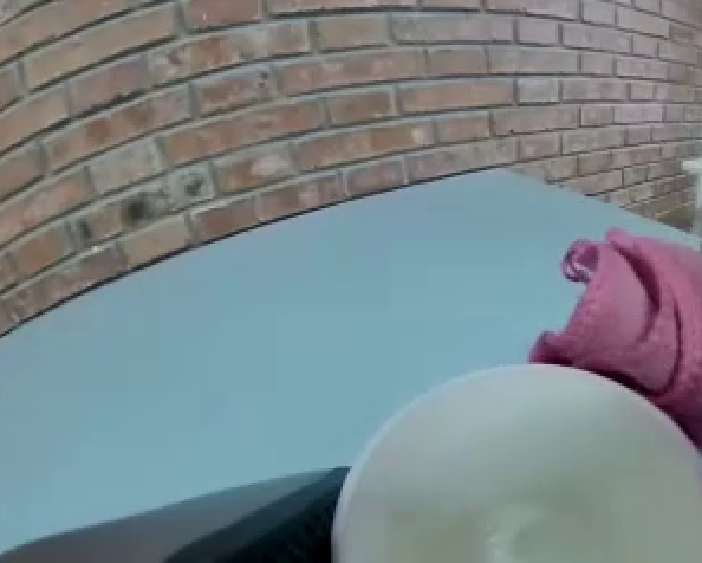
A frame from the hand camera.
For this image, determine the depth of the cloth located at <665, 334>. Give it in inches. 2.2
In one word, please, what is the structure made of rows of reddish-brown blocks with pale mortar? Wall
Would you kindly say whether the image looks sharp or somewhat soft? The image looks somewhat soft and blurry.
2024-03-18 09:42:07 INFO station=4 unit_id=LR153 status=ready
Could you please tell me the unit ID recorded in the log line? It is LR153.
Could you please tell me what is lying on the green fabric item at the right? The fabric item at the right is actually pink, not green, and nothing is clearly lying on it.
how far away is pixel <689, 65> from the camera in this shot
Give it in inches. 23.1
